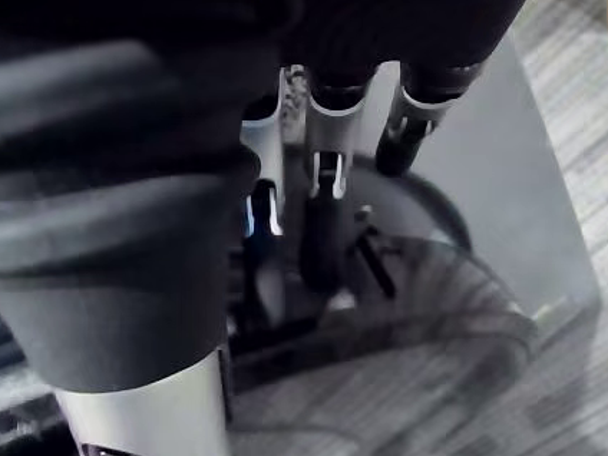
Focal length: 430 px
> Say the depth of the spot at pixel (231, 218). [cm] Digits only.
6.4
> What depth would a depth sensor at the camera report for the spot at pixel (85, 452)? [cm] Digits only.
5.6
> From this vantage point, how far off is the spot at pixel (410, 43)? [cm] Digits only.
8.7
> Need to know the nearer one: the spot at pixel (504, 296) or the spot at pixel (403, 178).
spot at pixel (403, 178)
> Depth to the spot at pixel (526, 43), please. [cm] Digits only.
65.7
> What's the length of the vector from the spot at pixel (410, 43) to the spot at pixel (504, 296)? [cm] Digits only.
21.7
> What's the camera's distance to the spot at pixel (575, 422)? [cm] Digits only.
50.3
